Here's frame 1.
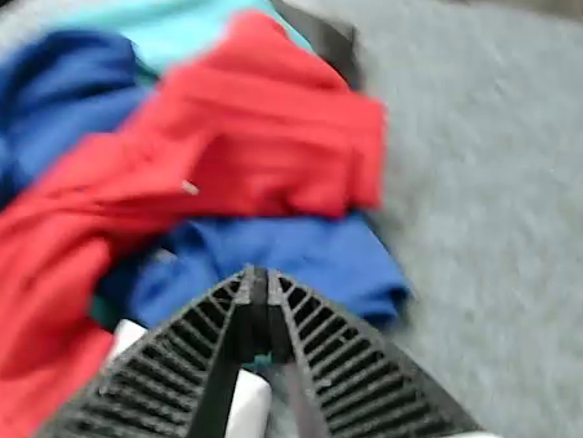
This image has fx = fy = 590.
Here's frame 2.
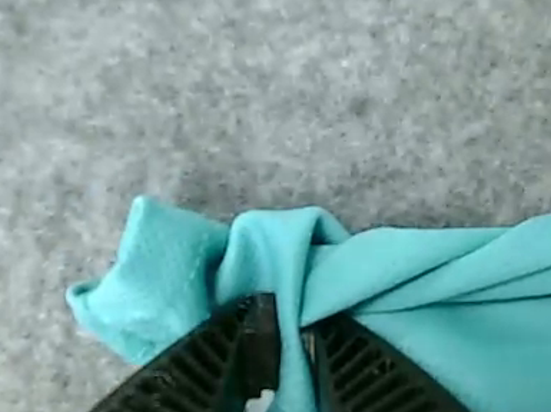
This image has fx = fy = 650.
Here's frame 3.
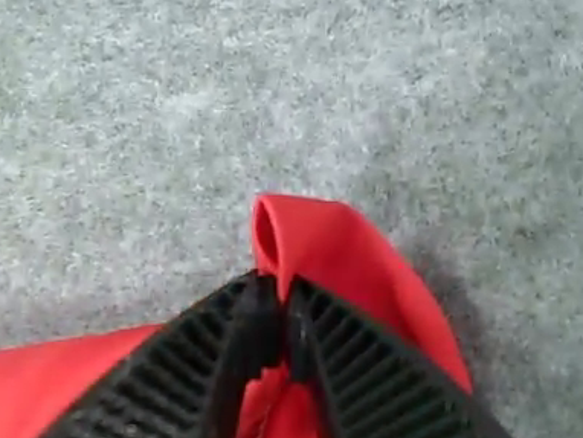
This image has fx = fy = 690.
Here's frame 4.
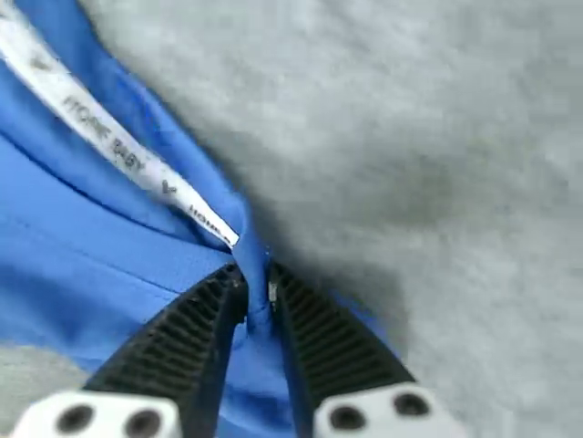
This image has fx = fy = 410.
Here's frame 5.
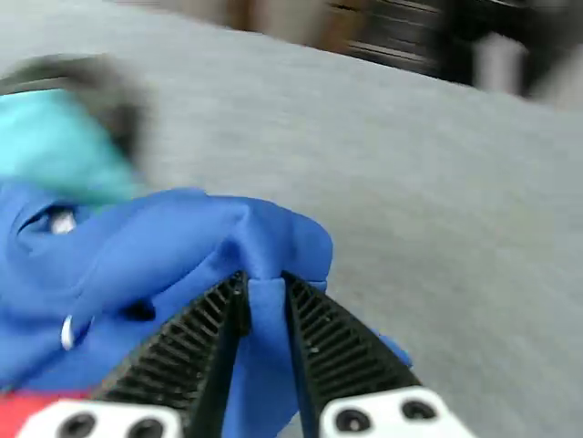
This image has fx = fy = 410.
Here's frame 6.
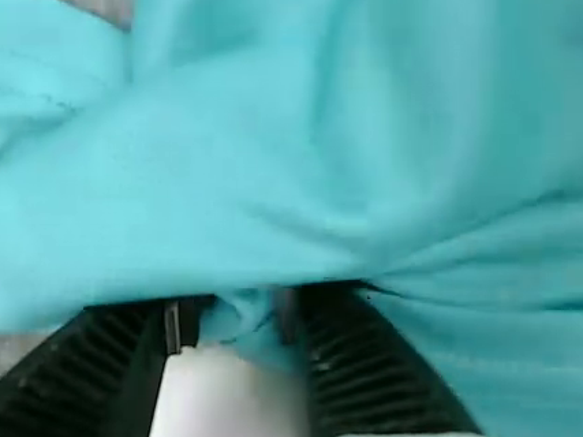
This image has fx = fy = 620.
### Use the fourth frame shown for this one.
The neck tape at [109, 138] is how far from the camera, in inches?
It's roughly 4.9 inches from the lens.

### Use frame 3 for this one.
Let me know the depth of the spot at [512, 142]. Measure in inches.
It's roughly 5.9 inches from the lens.

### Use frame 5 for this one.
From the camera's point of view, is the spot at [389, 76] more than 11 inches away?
Yes

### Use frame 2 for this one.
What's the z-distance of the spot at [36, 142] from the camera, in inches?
4.9 inches from the camera.

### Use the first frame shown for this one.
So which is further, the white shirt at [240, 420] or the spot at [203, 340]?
Farther: the white shirt at [240, 420]

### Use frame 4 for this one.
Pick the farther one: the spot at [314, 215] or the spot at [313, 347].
The spot at [314, 215], by depth.

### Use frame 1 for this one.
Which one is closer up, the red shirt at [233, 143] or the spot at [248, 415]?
The spot at [248, 415] is nearer the lens.

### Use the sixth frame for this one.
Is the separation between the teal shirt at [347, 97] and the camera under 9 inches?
Yes

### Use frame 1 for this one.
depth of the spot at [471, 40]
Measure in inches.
17.2 inches.

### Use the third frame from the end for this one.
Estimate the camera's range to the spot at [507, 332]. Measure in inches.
The camera is 6.6 inches from the spot at [507, 332].

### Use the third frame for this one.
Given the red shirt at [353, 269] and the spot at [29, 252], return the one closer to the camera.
The red shirt at [353, 269] is in front.

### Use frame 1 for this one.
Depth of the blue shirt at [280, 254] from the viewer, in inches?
It's roughly 10.3 inches from the lens.

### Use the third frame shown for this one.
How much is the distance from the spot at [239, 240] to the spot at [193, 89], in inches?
Around 1.6 inches, point to point.

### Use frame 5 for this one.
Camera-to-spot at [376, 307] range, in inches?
Depth: 14.3 inches.

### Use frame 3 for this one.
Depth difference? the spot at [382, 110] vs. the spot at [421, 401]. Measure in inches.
I'd say 2.3 inches.

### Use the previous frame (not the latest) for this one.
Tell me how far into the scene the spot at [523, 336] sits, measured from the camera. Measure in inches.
The depth is 14.2 inches.

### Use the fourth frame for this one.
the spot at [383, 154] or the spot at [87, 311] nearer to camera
Pretty sure it's the spot at [383, 154].

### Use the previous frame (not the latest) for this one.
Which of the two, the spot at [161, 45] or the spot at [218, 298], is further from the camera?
The spot at [161, 45], I'd say.

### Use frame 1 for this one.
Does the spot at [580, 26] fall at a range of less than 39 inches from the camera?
Yes

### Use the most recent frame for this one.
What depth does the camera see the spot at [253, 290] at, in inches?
4.9 inches from the camera.

